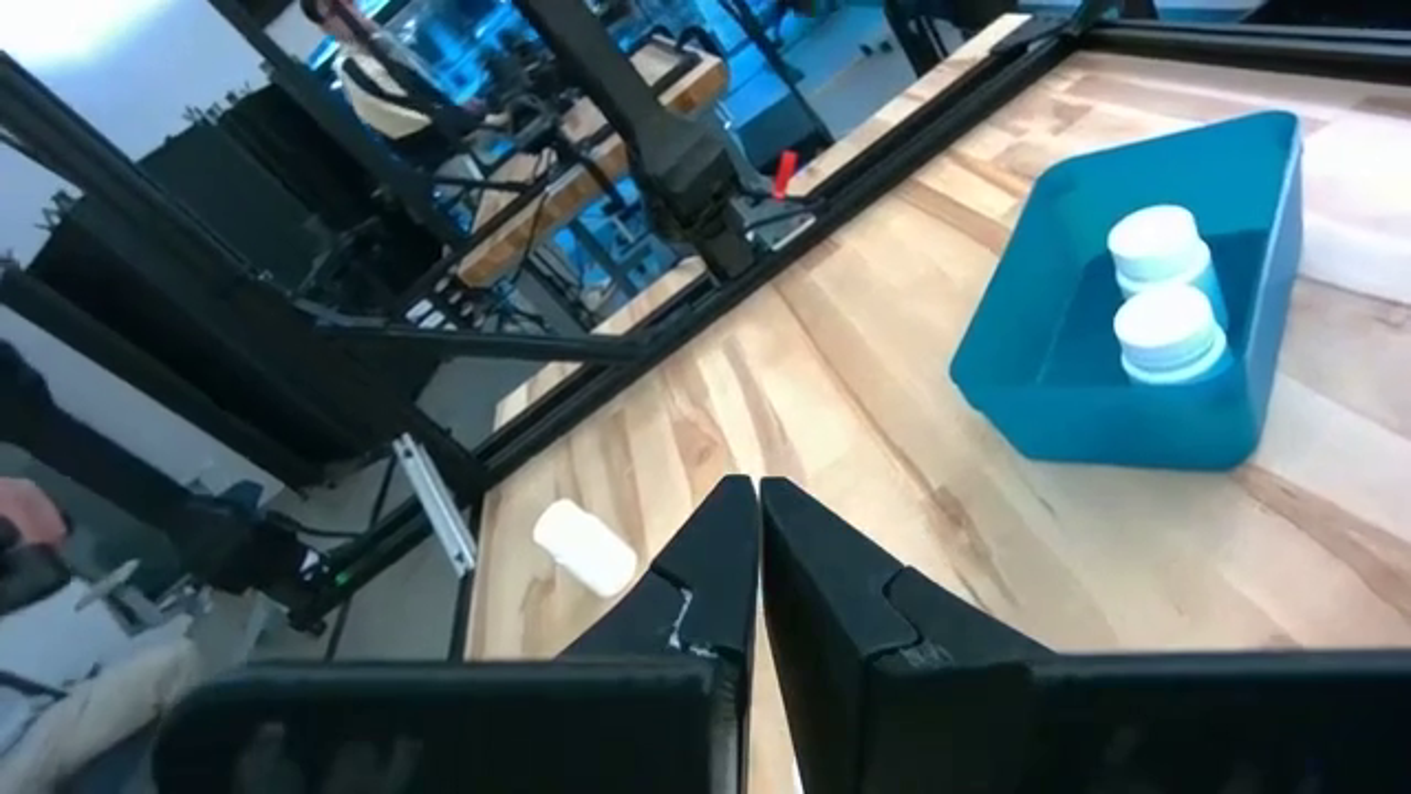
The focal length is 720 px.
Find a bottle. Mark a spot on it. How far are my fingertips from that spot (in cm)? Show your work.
Where the fingertips would meet: pixel (770, 514), depth ~ 10.9 cm
Bottle: pixel (1173, 340), depth ~ 29.3 cm
Ahead = object depth - fingertip depth = 29.3 - 10.9 = 18.4 cm
Right of the fingertips ~ 18.5 cm
Down from the fingertips ~ -4.0 cm
Distance = sqrt(ahead**2 + right**2 + down**2) = sqrt(18.4**2 + 18.5**2 + (-4.0)**2) = 26.4 cm
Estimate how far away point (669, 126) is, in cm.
62.9
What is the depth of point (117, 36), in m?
3.355
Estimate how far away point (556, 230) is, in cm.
169.0
